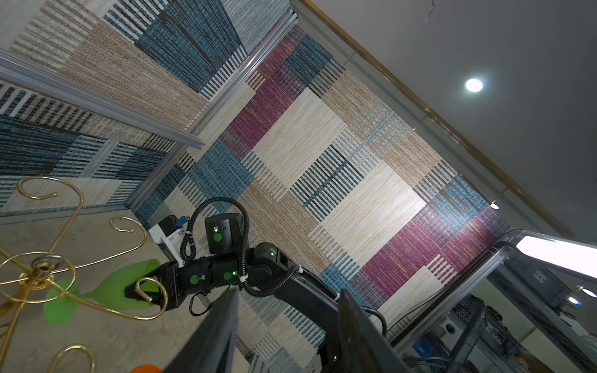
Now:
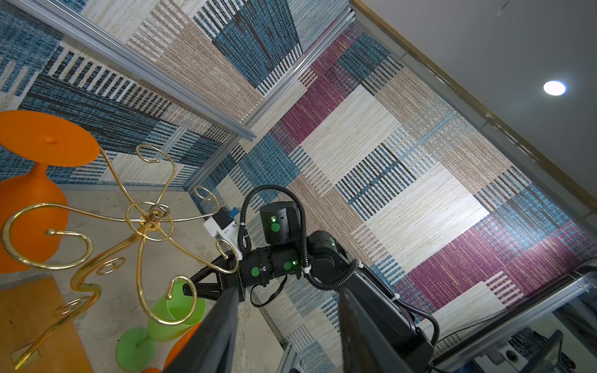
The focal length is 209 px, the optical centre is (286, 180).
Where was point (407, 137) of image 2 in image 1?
[353, 138]
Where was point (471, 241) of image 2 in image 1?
[413, 230]
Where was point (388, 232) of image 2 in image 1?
[342, 230]
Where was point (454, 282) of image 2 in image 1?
[402, 270]
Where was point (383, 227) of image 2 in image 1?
[337, 226]
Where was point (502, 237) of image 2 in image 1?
[437, 224]
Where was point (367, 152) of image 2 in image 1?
[318, 154]
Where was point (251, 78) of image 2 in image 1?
[191, 82]
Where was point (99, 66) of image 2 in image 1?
out of view
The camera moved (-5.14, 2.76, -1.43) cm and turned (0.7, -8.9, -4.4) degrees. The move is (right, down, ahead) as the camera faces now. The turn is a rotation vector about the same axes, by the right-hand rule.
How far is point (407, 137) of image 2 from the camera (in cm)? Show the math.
Same point in image 1: (353, 138)
Lens distortion: small
Without the rotation = (353, 138) rotated by (-0.7, 8.9, 4.4) degrees = (394, 145)
Disparity in x = 394 − 407 = -13 px
Pixels from centre = 394 − 286 = 108 px
Depth = (focal length × move right − pixels from centre × move ahead) / disparity = (209 × (-5.14) − 108 × (-1.43)) / (-13) = (-1074.26 − (-154.44)) / (-13) = -919.82 / (-13) = 70.8 cm
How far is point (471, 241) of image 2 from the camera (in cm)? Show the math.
Same point in image 1: (413, 230)
Lens distortion: small
Without the rotation = (413, 230) rotated by (-0.7, 8.9, 4.4) degrees = (458, 251)
Disparity in x = 458 − 471 = -13 px
Pixels from centre = 458 − 286 = 172 px
Depth = (focal length × move right − pixels from centre × move ahead) / disparity = (209 × (-5.14) − 172 × (-1.43)) / (-13) = (-1074.26 − (-245.96)) / (-13) = -828.3 / (-13) = 63.7 cm
